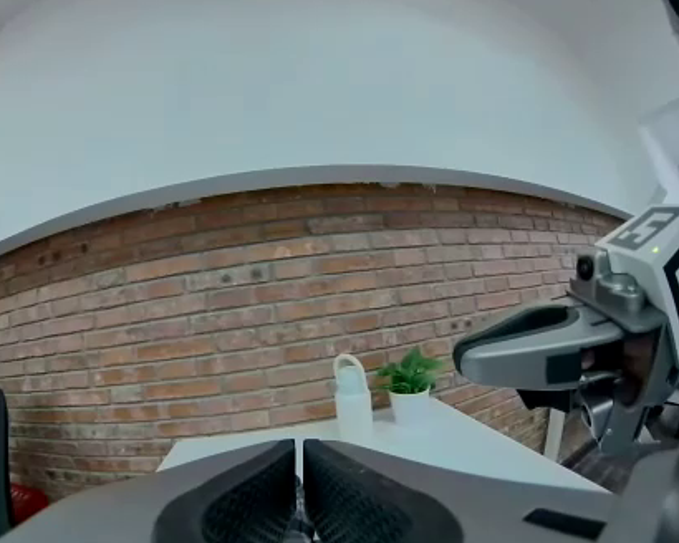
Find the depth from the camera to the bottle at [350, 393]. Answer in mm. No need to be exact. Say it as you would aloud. Five hundred thirty-five millimetres
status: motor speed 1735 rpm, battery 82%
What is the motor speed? It's 1735 rpm.
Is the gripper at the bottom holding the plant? No, it isn't holding the plant.
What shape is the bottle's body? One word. Cylindrical
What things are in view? A white bottle, a potted plant, a white table, a brick wall and robot grippers.
